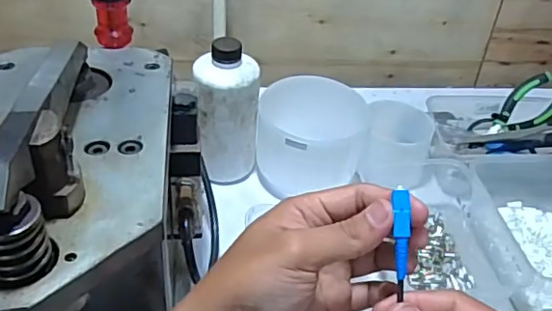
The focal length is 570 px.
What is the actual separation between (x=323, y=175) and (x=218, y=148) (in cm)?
11.9

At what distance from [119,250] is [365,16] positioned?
28.14 inches

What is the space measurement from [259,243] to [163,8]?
0.634 m

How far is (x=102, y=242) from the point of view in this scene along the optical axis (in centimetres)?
28.9

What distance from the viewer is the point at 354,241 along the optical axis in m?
0.300

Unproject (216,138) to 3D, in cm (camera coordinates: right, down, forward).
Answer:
(-6.4, -1.8, 61.5)

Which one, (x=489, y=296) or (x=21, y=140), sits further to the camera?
(x=489, y=296)

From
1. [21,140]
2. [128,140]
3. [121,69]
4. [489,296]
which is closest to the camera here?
[21,140]

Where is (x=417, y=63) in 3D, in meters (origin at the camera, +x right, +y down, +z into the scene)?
(0.242, -0.158, 0.972)

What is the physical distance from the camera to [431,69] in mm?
980

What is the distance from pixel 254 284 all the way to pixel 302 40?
67.4 cm

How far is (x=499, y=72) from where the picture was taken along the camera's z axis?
994 mm

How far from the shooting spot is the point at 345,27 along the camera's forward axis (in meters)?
0.917

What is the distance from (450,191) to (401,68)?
365 millimetres

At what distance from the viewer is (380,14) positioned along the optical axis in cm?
91.2

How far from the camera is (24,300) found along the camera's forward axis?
260 mm

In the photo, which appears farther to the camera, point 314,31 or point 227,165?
point 314,31

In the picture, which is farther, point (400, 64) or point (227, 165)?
point (400, 64)

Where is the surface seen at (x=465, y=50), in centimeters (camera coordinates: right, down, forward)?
(32.4, -17.9, 96.9)

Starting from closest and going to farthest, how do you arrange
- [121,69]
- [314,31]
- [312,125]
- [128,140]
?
[128,140] < [121,69] < [312,125] < [314,31]

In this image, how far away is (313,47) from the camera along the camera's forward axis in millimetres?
927

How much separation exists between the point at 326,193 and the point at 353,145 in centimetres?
30.3

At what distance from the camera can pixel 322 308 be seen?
13.58 inches
